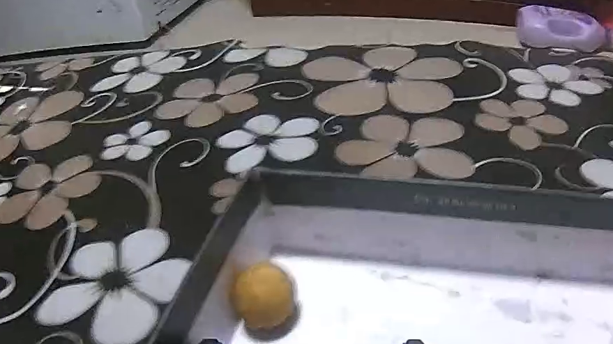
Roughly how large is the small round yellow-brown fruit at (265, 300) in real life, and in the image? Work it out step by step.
Actual size ≈ 2.4 cm
Edges: (248, 266), (278, 326)
Size in pixels = √((278 - 248)² + (326 - 266)²) = 67 px
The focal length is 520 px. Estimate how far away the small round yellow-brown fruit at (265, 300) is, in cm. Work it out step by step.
Distance = focal length · actual size / size in pixels = 520 · 2.4 / 67 = 18.6 cm
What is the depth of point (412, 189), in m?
0.19
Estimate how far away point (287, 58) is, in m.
0.37
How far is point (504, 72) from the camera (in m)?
0.33
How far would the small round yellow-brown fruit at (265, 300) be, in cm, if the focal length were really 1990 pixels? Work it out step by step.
Distance = focal length · actual size / size in pixels = 1990 · 2.4 / 67 = 71.3 cm
